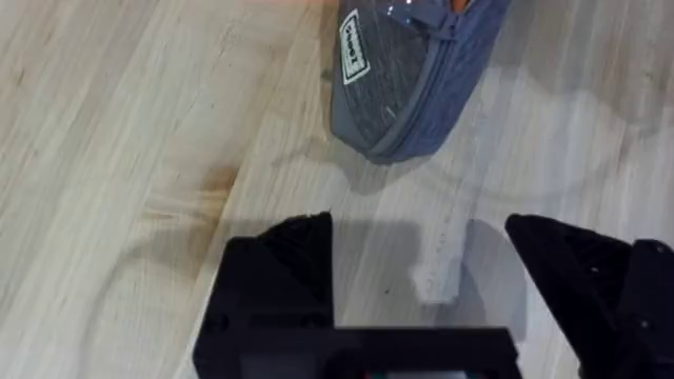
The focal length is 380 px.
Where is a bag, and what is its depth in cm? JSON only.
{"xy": [415, 46], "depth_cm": 18.4}
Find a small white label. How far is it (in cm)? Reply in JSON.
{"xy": [354, 59], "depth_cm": 21.9}
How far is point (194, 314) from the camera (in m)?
0.227
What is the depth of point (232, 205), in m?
0.240
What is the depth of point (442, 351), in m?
0.100
